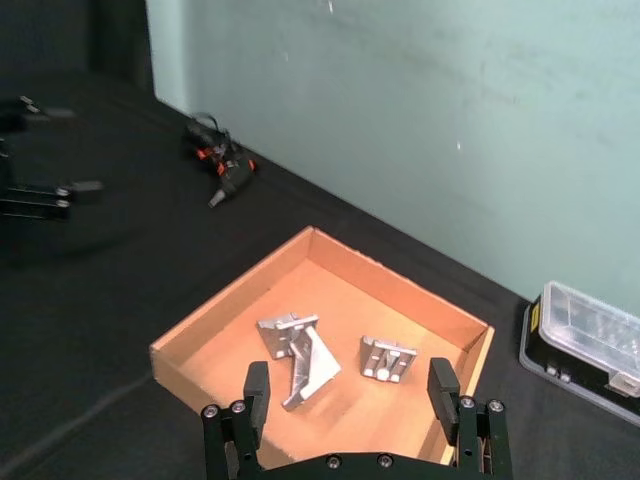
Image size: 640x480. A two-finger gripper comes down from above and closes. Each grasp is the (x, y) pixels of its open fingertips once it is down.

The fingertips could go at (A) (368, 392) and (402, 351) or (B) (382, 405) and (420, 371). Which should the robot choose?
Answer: A

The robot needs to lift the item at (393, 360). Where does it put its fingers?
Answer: [[337, 344], [426, 388]]

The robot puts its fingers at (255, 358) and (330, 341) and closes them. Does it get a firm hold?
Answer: Yes

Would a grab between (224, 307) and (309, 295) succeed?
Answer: No

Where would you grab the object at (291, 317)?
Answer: [[256, 367], [334, 345]]

